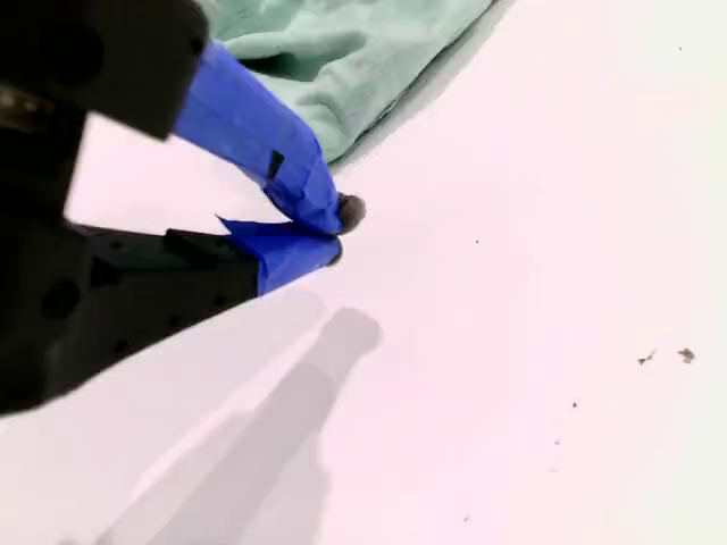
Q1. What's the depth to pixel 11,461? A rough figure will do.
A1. About 18 cm.

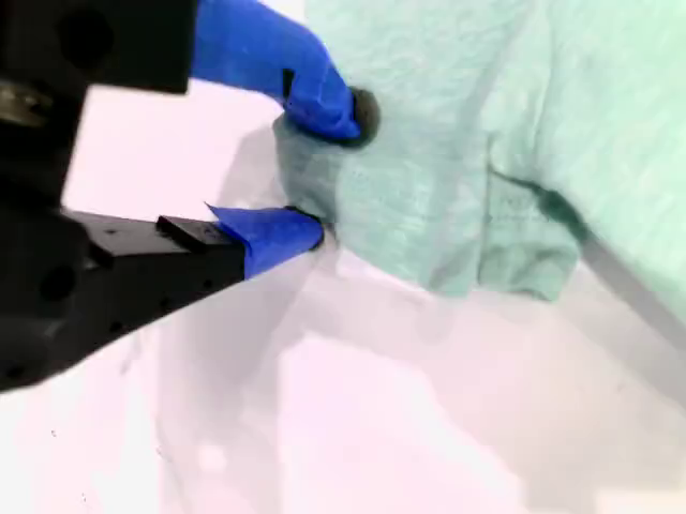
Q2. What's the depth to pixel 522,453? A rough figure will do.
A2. About 9 cm.

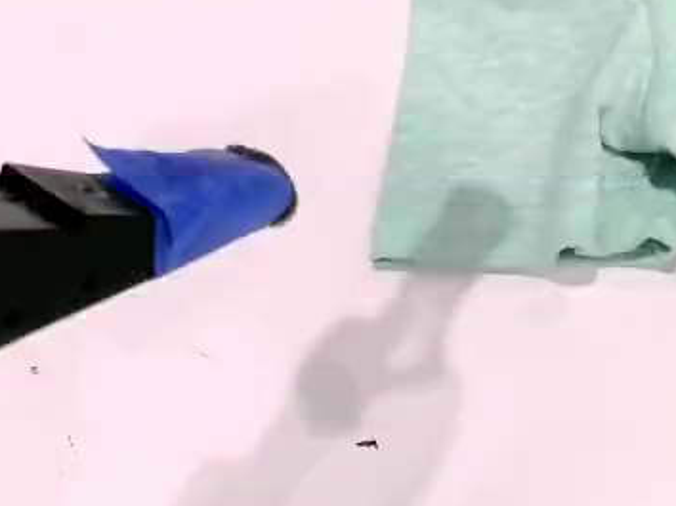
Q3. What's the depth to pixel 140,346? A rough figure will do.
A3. About 23 cm.

